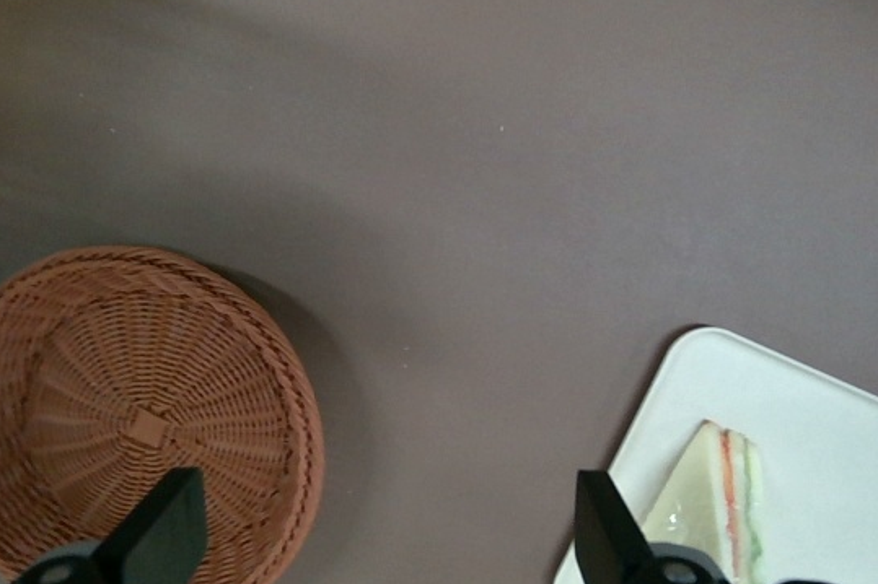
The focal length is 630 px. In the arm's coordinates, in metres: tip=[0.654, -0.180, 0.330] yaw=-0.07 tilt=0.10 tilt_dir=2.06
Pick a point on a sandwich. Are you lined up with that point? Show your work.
Sandwich: pixel (706, 503)
Going straight down, the gripper lands at: (448, 308)
Error right in the image ≈ 0.186 m
Error up in the image ≈ -0.137 m
Image right, in the arm's axes = (cos(yaw), sin(yaw)) = (cos(-0.07), sin(-0.07)) = (0.998, -0.070)
Image up, in the arm's axes = (-sin(yaw), cos(yaw)) = (0.070, 0.998)
Move = error right * image right + error up * image up = 0.186 * (0.998, -0.070) + (-0.137) * (0.070, 0.998) = (0.176, -0.150) m
Target = tip + move = (0.654, -0.180) + (0.176, -0.150) = (0.830, -0.330) m
Length of the move = sqrt(0.176^2 + (-0.150)^2) = 0.231 m
Lined up (within 0.02 m)? 0.231 >= 0.02, so no
